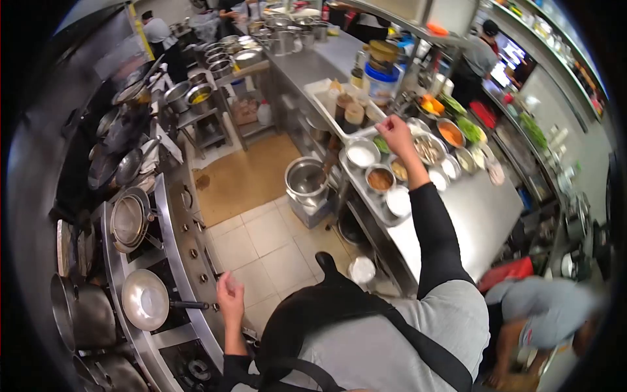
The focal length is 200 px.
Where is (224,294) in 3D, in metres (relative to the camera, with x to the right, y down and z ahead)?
(-0.240, 0.255, 0.455)

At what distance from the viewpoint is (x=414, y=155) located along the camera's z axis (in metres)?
0.43

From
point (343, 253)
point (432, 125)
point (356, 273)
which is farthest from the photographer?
point (343, 253)

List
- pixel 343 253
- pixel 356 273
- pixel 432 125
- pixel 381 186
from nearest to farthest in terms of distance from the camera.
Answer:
pixel 381 186 → pixel 432 125 → pixel 356 273 → pixel 343 253

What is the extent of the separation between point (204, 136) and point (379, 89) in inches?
73.30

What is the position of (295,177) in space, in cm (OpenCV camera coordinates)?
(-10.9, -12.2, 112.6)

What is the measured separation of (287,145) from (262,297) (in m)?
1.38

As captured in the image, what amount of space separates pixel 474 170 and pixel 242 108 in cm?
191.6

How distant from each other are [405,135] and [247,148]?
1.70 metres

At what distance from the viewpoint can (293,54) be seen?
50.10 inches

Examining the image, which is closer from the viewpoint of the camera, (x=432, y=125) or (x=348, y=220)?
(x=432, y=125)

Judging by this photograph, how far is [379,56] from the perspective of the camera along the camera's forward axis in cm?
62.5

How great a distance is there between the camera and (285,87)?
1.34 meters

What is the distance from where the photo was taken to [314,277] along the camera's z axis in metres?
1.42

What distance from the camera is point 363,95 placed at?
71.8cm

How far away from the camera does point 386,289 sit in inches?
50.70

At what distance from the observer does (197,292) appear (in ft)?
2.34

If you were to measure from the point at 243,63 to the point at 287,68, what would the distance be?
341mm

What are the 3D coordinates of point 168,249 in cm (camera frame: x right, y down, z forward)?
(-67.7, 23.3, 72.7)

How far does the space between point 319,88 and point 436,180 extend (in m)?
0.62

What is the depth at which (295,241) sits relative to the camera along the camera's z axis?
1.51 metres
